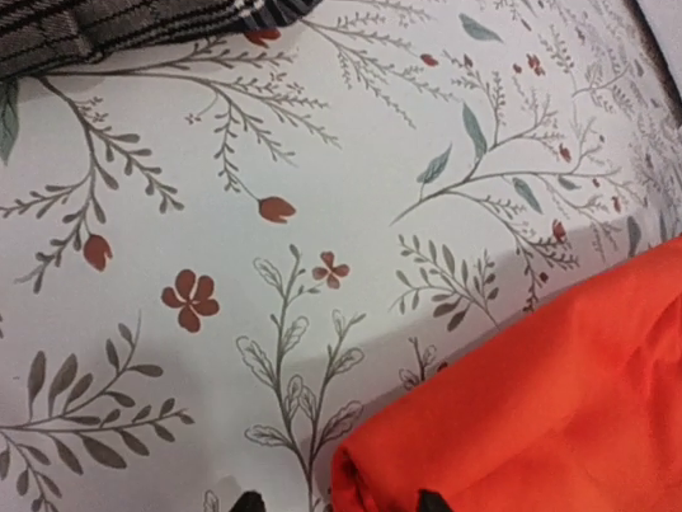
Query: Sharing only one half of the picture, left or right, which half would mostly show the plaid garment at x=84, y=22?
Result: Left.
Query: If the plaid garment at x=84, y=22 slid sideways at a constant speed, which way, right or left, would get it out of the photo sooner?
Result: Left.
